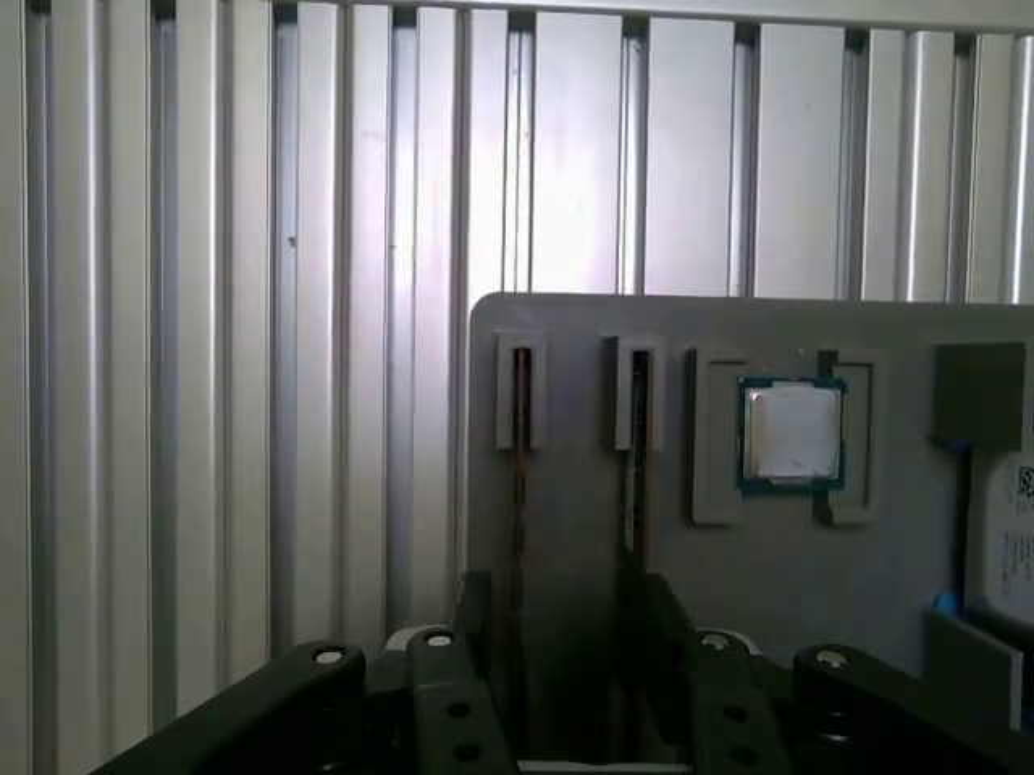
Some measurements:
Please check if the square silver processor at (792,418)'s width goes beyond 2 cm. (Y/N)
Y
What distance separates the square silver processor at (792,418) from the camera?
8.1 in
